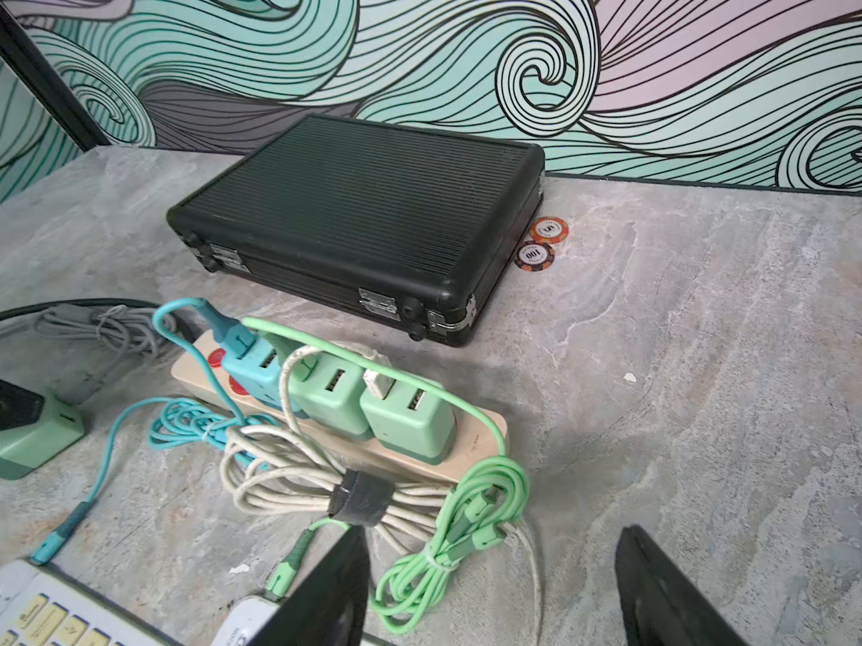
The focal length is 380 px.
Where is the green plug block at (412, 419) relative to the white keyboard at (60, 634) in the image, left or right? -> Right.
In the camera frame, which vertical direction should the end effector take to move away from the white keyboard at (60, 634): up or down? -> Up.
